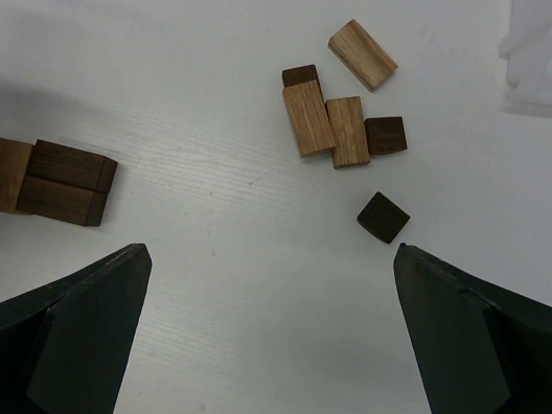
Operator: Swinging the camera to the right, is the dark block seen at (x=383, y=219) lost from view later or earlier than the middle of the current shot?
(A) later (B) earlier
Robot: (A) later
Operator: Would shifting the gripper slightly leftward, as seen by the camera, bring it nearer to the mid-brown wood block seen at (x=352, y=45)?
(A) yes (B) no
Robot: (B) no
